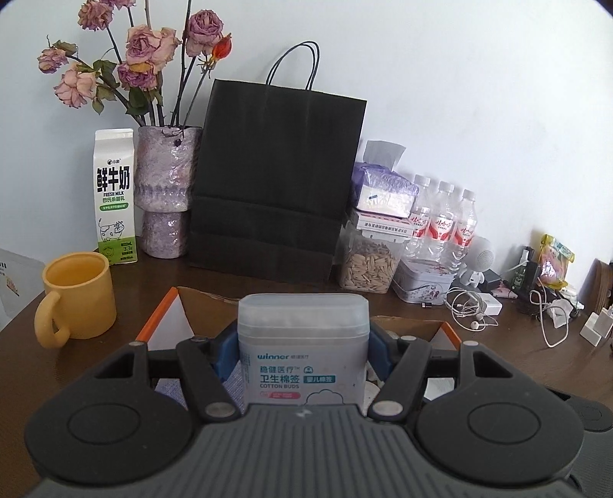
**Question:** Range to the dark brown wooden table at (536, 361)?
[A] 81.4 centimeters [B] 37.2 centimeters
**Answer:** [B]

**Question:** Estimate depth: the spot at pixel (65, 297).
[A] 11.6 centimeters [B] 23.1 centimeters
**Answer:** [B]

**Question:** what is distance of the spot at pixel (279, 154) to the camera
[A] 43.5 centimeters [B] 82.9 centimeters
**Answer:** [A]

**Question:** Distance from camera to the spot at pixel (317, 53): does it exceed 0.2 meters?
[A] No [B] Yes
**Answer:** [B]

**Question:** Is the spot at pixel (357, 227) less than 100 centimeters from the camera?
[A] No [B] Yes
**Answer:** [B]

